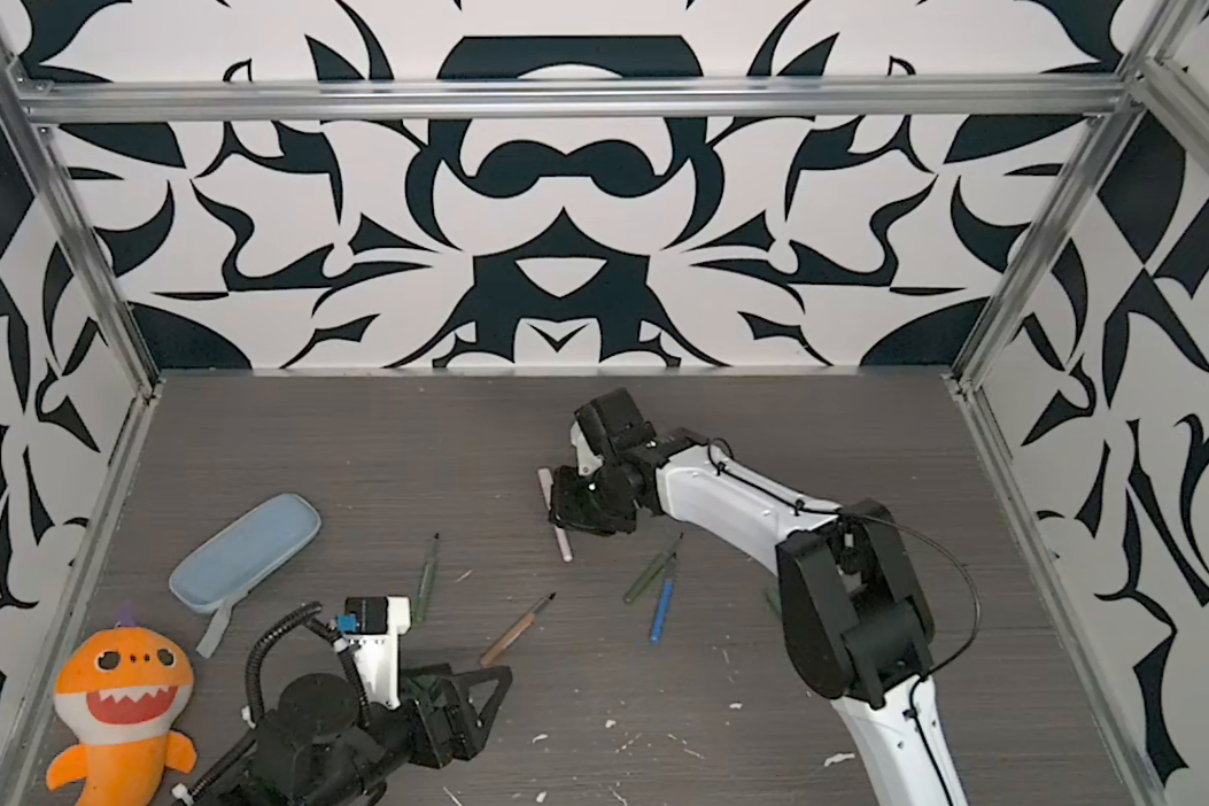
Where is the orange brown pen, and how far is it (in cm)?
(525, 621), 98.1 cm
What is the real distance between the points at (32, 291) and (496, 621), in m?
0.68
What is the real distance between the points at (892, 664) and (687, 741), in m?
0.31
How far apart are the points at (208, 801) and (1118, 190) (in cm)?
115.2
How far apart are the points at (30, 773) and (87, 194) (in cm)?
67.1
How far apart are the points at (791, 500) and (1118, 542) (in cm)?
53.7
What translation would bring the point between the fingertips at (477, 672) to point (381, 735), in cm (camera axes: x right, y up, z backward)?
-7.0, -2.6, 10.2
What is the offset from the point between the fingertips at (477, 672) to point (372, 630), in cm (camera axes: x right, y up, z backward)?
-8.1, 5.4, 8.6
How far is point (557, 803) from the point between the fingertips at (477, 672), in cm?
17.9
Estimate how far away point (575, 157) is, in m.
1.04
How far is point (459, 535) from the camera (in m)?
1.06
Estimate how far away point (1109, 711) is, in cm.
97.6
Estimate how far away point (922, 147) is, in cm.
103.9
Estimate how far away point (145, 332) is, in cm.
124.3
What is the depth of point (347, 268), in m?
1.15
